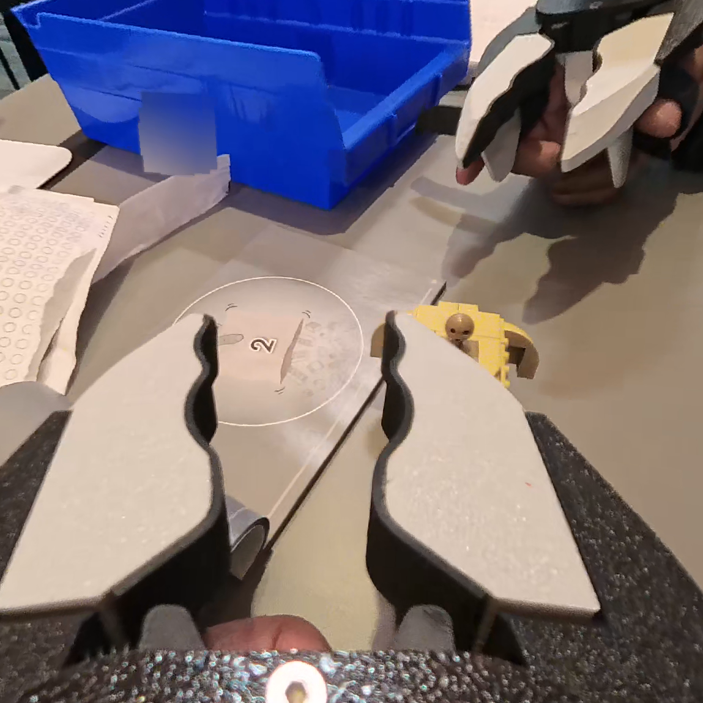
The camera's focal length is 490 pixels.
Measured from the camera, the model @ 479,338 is 19.2 cm away.
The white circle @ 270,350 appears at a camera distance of 25.7 cm.
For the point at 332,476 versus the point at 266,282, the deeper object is the point at 266,282.
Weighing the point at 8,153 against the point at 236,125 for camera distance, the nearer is the point at 236,125.
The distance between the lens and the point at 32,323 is 24.3 cm.
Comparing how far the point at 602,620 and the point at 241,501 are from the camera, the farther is the point at 241,501.
